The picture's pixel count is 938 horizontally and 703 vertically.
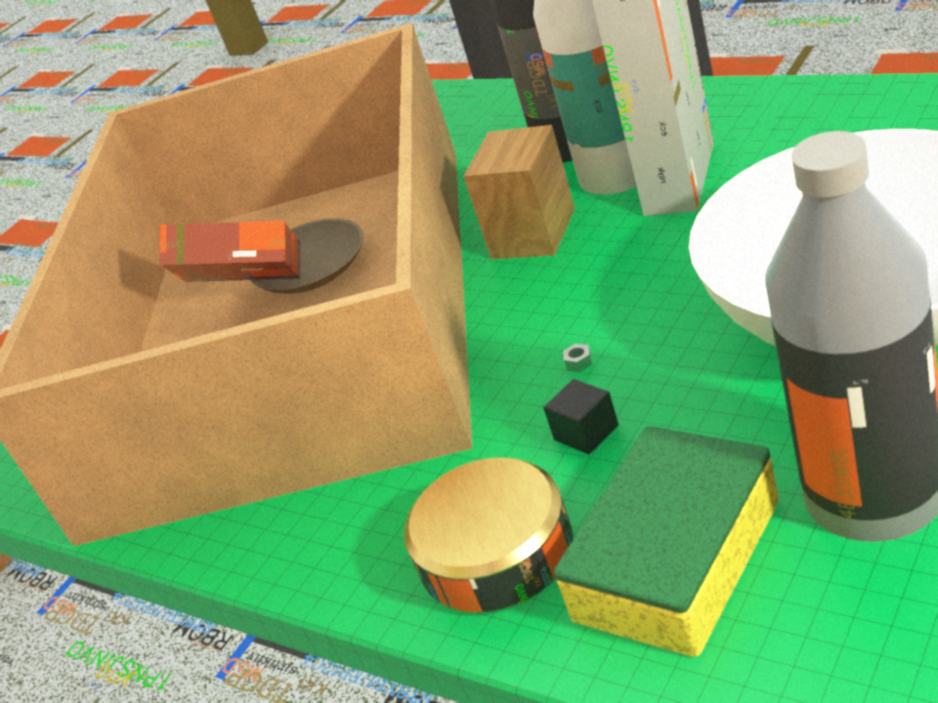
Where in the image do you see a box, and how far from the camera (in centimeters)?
(230, 251), 86.2 centimeters

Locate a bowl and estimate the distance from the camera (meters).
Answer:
(319,255), 0.957 meters

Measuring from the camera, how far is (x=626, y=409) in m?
0.723

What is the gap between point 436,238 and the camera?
0.807 metres

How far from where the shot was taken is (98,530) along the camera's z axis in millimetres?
765

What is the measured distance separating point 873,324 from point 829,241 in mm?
40

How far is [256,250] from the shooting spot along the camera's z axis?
2.828 feet

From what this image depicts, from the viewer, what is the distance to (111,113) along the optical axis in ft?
3.298

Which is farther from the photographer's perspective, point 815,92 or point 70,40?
point 70,40

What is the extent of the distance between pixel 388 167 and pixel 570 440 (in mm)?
410

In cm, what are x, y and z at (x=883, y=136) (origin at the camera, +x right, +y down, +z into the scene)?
(25.5, -13.2, 75.8)

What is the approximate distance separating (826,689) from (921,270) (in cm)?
18.7

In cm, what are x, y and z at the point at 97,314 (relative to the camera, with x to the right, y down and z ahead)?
(-26.2, -2.6, 87.1)

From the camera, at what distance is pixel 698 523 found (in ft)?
1.923

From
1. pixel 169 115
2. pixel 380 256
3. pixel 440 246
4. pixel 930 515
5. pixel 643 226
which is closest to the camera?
pixel 930 515

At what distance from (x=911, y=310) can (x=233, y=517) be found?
0.418 meters

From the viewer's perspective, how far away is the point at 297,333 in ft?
2.237

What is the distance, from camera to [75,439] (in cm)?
72.1

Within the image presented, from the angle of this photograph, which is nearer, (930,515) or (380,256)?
(930,515)
